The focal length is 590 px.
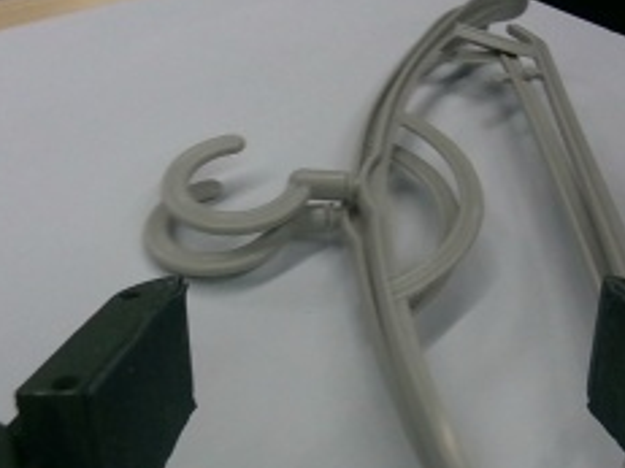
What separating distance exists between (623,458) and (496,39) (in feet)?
0.874

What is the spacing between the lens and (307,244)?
258 mm

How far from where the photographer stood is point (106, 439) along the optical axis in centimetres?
6.9

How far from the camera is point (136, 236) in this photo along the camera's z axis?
0.255m

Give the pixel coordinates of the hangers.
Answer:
(401, 336)

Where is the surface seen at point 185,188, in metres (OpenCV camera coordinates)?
(-0.054, -0.019, 0.256)

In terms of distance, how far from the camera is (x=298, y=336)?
0.726 feet

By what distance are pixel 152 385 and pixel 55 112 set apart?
10.87 inches

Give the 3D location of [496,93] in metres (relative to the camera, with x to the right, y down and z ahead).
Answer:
(0.117, -0.089, 0.373)

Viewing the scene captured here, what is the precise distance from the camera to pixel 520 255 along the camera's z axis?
265 millimetres

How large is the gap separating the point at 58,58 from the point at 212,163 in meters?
0.140

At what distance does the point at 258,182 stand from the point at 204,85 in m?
0.096

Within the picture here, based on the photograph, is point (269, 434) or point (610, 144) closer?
point (269, 434)

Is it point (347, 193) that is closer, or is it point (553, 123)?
point (347, 193)

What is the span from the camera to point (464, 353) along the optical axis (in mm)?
221

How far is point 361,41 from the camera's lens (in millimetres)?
414

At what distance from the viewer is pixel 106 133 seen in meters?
0.308
